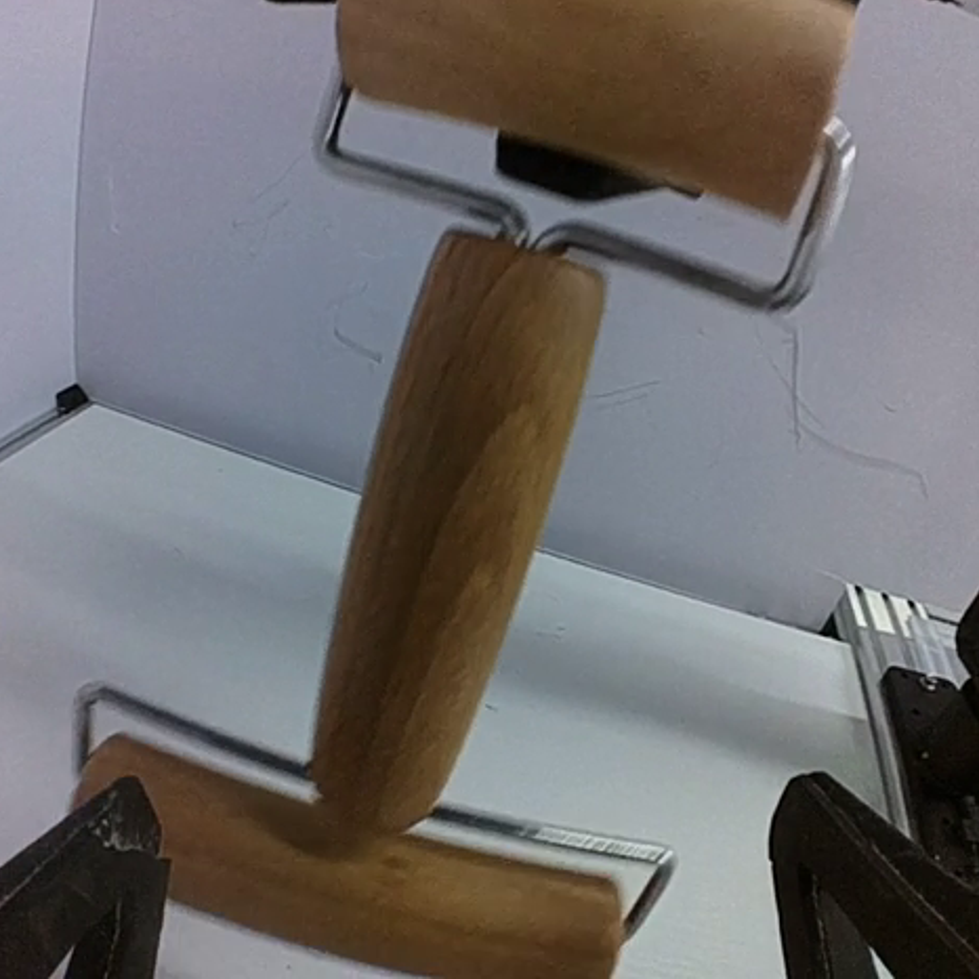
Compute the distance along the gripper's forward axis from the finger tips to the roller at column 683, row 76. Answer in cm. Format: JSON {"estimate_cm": 1.8}
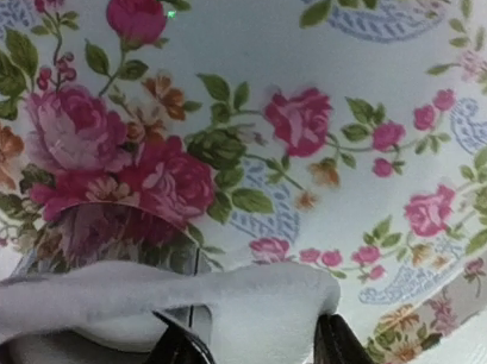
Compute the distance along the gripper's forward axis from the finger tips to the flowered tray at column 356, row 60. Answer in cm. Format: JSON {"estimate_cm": 3.6}
